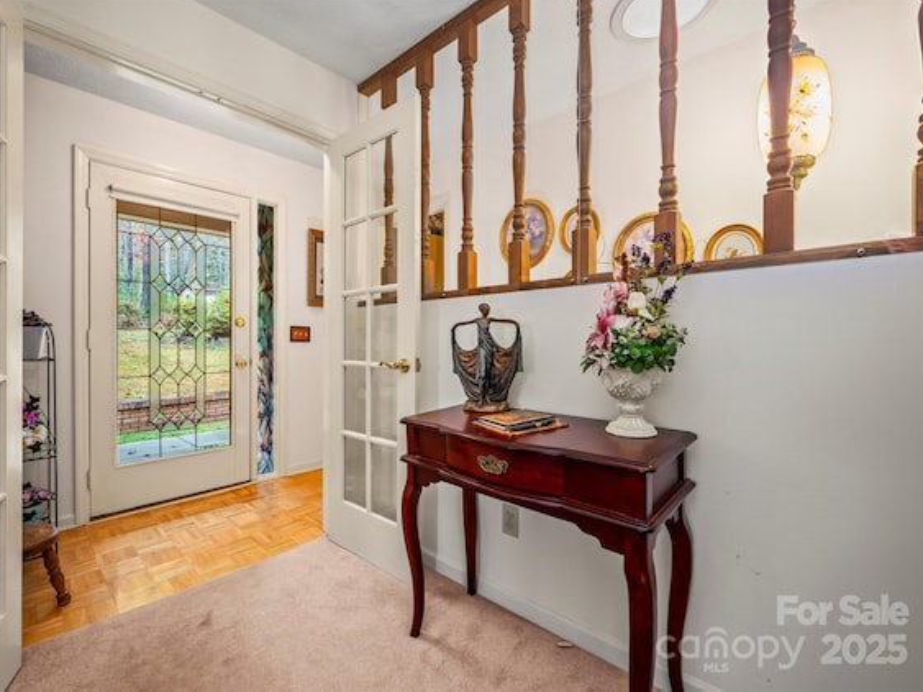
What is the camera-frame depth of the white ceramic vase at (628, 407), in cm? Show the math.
Edges: (628, 369), (628, 438)
True span across the line of sight ~ 19.2 cm
Apparent span = 438 - 369 = 69 px
Focal length ~ 420 px
Distance from the camera = focal length * true span / apparent span = 420 * 19.2 / 69 = 116.9 cm
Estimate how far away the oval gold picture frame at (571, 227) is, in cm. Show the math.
Edges: (571, 207), (570, 254)
True span across the line of sight ~ 31.8 cm
Apparent span = sqrt((571 - 570)**2 + (254 - 207)**2) = 47 px
Distance from the camera = focal length * true span / apparent span = 420 * 31.8 / 47 = 284.2 cm
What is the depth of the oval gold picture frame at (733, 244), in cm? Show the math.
Edges: (704, 249), (762, 241)
True span across the line of sight ~ 32.5 cm
Apparent span = sqrt((762 - 704)**2 + (249 - 241)**2) = 59 px
Distance from the camera = focal length * true span / apparent span = 420 * 32.5 / 59 = 231.4 cm
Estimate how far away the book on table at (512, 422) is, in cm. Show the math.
Edges: (474, 421), (560, 421)
True span across the line of sight ~ 26.5 cm
Apparent span = 560 - 474 = 86 px
Distance from the camera = focal length * true span / apparent span = 420 * 26.5 / 86 = 129.4 cm
